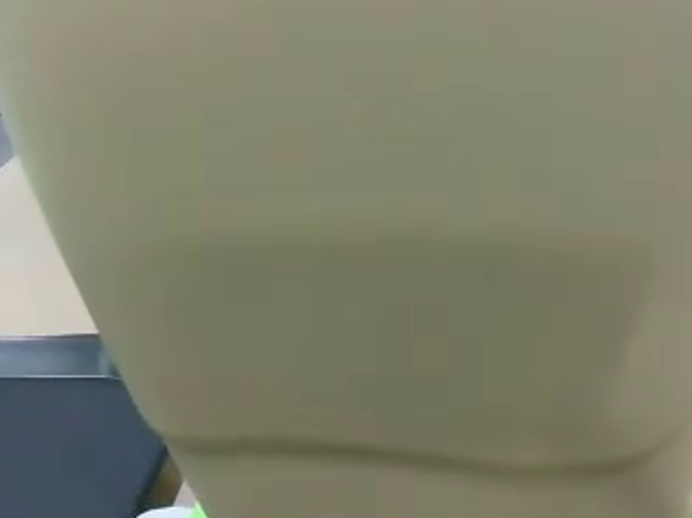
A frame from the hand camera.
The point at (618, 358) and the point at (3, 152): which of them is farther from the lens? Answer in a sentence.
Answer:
Between the point at (618, 358) and the point at (3, 152), the one lying at greater depth is the point at (3, 152).
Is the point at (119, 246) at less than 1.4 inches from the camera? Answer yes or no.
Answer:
no
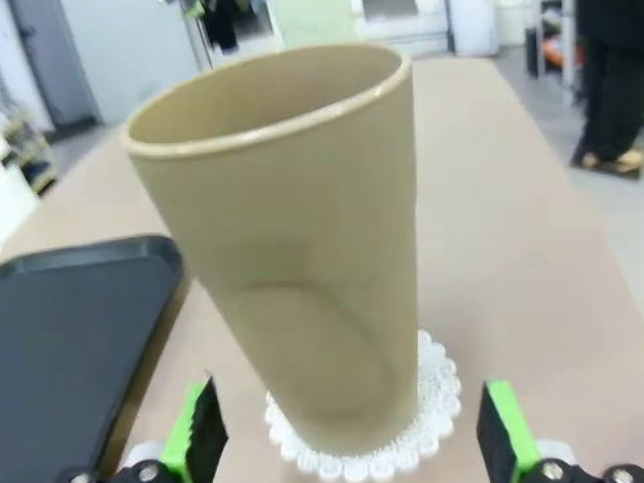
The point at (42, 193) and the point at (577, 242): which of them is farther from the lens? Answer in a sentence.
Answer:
Between the point at (42, 193) and the point at (577, 242), the one lying at greater depth is the point at (42, 193).
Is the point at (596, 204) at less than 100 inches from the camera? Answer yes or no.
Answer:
yes
